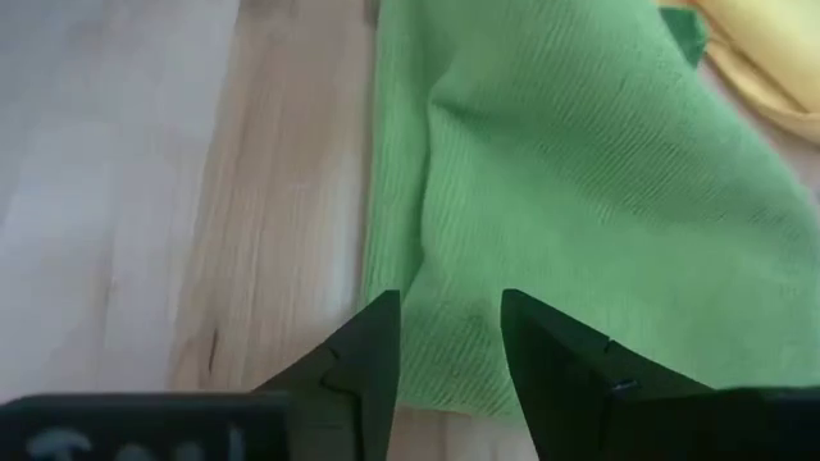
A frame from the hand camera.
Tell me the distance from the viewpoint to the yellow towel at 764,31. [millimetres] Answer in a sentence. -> The distance from the camera to the yellow towel is 217 mm.
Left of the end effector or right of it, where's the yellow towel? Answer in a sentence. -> The lateral correction needed for the yellow towel is to the right.
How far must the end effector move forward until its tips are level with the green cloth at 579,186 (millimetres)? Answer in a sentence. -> Only counting the approach direction, the green cloth at 579,186 is forward of the fingertip plane by 45 mm.
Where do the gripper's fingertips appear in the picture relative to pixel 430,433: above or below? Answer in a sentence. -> In the picture, the gripper's fingertips are above pixel 430,433.
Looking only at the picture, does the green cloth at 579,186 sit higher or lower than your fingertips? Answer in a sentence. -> In the picture, the green cloth at 579,186 appears higher than the fingertips.
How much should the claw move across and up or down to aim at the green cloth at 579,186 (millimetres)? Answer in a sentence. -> The planar move that aligns the end effector with the green cloth at 579,186 is 48 mm to the right and 20 mm up.
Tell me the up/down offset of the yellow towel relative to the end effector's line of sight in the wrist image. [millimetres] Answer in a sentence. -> In the gripper frame, the vertical correction needed to align with the yellow towel is 79 mm up.
